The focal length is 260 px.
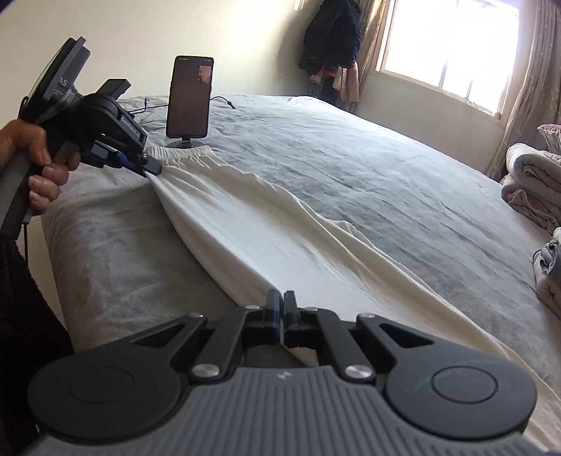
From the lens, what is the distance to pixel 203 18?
1368 millimetres

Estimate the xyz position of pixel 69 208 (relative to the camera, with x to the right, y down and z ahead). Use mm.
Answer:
(-256, -30, 236)

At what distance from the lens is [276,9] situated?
174.7cm

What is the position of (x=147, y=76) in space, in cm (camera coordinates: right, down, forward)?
(-90.7, -104.9, 134.6)

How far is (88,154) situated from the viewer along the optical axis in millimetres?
207

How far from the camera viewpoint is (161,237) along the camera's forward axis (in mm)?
234

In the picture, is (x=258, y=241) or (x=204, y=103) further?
(x=204, y=103)

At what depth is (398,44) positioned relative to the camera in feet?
6.714

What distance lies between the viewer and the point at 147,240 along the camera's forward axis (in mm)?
226

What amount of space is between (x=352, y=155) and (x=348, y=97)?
219.0cm

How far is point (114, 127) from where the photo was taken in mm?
191

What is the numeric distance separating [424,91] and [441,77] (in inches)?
11.26

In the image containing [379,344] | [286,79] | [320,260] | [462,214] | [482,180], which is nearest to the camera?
[379,344]

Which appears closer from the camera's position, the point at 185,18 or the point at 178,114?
the point at 178,114

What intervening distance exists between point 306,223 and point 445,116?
8.425 feet

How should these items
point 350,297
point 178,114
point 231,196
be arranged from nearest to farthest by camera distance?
point 350,297
point 231,196
point 178,114

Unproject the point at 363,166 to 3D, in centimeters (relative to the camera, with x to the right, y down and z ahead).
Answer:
(19.0, -15.6, 58.1)

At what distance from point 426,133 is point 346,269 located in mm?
2577

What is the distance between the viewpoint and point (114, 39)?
1.006 meters

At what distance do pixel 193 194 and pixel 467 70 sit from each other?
2.900 meters

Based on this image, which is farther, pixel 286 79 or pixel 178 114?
pixel 286 79

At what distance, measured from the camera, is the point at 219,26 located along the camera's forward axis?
58.91 inches

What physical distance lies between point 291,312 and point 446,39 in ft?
10.044
